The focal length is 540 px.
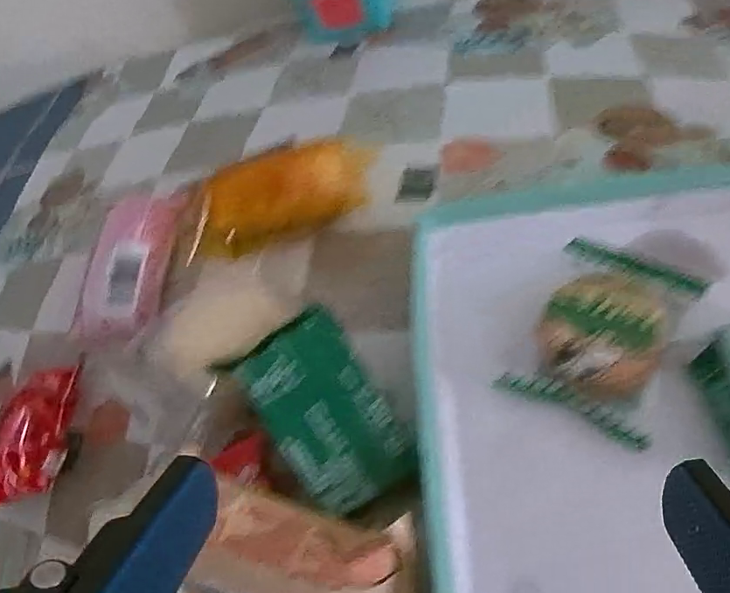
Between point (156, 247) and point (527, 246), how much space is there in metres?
0.194

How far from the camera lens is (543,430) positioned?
0.195 meters

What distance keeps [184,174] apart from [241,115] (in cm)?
6.2

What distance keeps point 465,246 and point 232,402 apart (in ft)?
0.407

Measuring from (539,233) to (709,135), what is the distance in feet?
0.445

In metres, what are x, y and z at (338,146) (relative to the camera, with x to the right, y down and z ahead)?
(-0.014, -0.075, 0.262)

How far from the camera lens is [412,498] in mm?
197

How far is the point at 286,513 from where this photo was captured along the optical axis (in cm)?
17.2

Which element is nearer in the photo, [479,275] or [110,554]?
[110,554]

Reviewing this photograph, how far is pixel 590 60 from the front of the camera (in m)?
0.314

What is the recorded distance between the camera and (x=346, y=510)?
0.602 feet

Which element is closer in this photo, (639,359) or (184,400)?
(639,359)

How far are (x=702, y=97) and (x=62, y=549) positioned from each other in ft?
1.475

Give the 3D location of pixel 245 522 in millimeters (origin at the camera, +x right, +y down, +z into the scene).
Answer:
(-43, 77, 170)

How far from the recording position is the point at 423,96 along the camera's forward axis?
0.329 meters

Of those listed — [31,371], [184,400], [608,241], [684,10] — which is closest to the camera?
[184,400]

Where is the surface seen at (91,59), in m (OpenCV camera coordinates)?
(-0.314, -0.260, 0.505)

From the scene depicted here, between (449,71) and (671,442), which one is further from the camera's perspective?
(449,71)

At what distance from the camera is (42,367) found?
291mm

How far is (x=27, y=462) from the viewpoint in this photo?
22.2cm

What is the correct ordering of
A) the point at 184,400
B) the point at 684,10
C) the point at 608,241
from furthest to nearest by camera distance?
the point at 684,10
the point at 608,241
the point at 184,400

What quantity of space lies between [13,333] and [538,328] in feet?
1.098

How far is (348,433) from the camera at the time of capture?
18.9 centimetres
